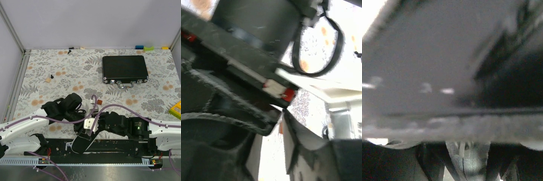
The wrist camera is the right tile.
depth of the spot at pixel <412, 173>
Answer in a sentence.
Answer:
The distance from the camera to the spot at pixel <412, 173> comes out to 3.1 centimetres.
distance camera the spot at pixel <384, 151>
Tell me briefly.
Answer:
The depth of the spot at pixel <384, 151> is 3.5 centimetres.
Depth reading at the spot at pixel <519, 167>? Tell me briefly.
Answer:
The spot at pixel <519, 167> sits 2.9 centimetres from the camera.
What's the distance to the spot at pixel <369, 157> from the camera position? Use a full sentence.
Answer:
The distance from the camera to the spot at pixel <369, 157> is 3.5 centimetres.
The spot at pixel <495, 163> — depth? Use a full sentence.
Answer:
From the lens, the spot at pixel <495, 163> is about 3.0 centimetres away.
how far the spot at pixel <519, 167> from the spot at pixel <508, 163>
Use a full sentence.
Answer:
A straight line from the spot at pixel <519, 167> to the spot at pixel <508, 163> would be 0.2 centimetres long.
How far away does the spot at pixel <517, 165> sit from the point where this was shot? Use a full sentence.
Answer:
The z-distance from the camera to the spot at pixel <517, 165> is 3.0 centimetres.
